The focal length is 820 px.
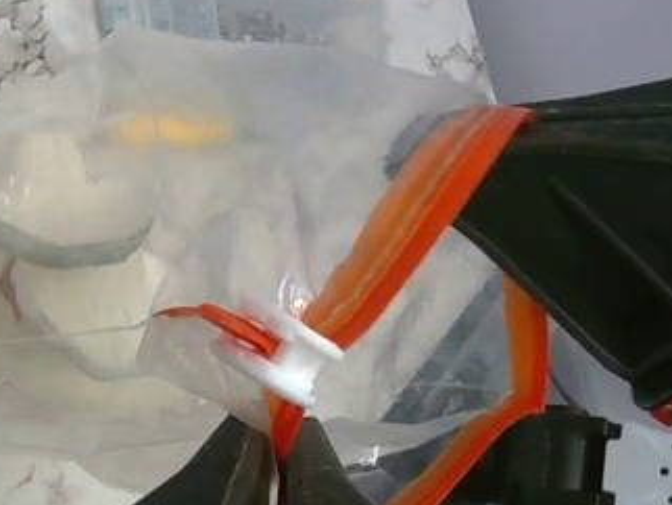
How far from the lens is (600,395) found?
0.921m

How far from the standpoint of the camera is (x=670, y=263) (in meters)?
0.194

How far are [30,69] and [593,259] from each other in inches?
11.78

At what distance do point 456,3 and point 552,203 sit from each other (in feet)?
1.891

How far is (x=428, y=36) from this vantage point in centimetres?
68.9

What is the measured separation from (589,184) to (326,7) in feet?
1.269

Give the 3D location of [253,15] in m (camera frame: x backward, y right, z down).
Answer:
(-0.479, -0.048, -0.134)

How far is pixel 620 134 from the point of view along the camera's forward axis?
0.600 feet

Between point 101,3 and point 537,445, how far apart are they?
390 millimetres

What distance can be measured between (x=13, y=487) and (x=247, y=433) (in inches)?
11.41

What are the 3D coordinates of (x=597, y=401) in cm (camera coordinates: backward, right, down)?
(-91.5, 29.4, 16.8)

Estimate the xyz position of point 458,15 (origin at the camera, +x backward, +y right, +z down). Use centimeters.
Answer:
(-72.9, 10.4, -20.2)

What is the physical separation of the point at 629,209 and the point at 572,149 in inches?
0.83

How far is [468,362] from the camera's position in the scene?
0.707 m

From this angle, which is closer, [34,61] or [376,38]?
[34,61]

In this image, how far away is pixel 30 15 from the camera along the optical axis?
39.7 cm

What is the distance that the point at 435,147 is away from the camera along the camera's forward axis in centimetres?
18.4

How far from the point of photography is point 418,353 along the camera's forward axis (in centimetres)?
64.9

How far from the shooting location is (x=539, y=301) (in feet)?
0.668
